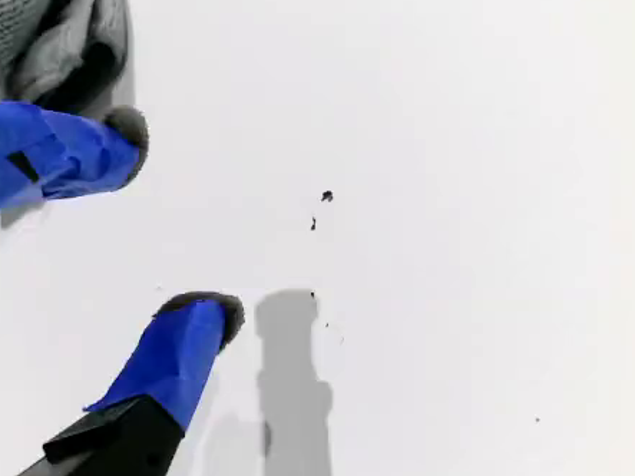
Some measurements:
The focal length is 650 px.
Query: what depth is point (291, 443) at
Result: About 16.4cm
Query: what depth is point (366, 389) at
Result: About 15.6cm
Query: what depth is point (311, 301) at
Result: About 17.3cm
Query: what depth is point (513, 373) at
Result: About 13.7cm
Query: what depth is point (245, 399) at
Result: About 17.7cm
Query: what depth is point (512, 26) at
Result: About 16.3cm
